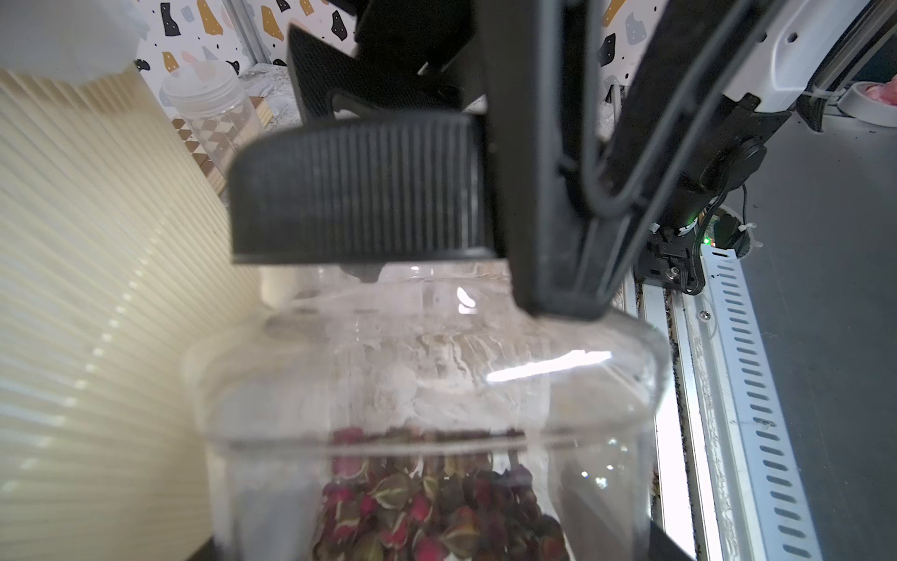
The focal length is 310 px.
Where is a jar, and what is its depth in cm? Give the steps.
Pixel: (203, 90)
Endpoints: (190, 128), (244, 90)
Span in the image = sqrt((244 - 190)**2 + (128 - 90)**2) = 66 px
True span ~ 5.3 cm
Distance from the camera = focal length * true span / span in the image = 310 * 5.3 / 66 = 24.9 cm
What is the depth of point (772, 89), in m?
0.253
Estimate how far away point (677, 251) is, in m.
0.360
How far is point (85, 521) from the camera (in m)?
0.090
